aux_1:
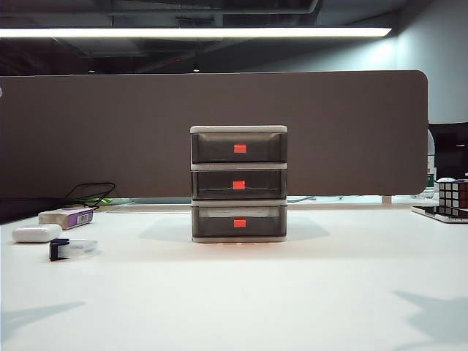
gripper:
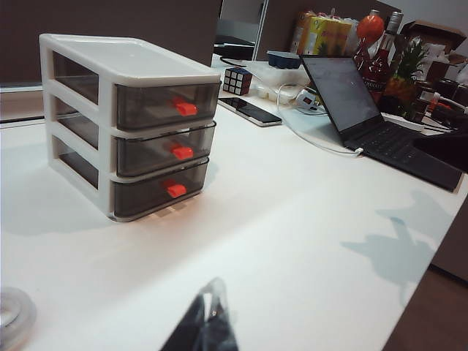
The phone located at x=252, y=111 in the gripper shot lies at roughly 31 inches from the camera.
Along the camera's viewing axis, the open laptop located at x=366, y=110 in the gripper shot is 34 inches out.
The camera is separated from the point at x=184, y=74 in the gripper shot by 14 inches.
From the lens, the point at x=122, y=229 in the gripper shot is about 14 inches away.
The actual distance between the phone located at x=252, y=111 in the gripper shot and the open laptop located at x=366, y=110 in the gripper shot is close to 12 inches.
